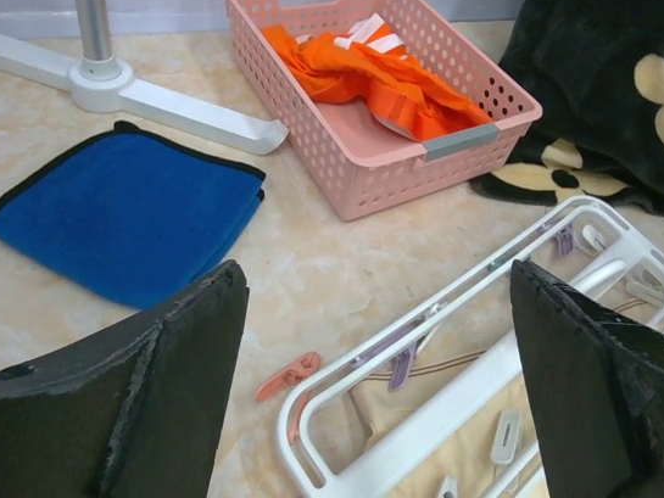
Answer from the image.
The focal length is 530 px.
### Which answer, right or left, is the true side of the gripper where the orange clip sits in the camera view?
Left

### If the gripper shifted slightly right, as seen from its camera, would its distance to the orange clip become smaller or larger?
Larger

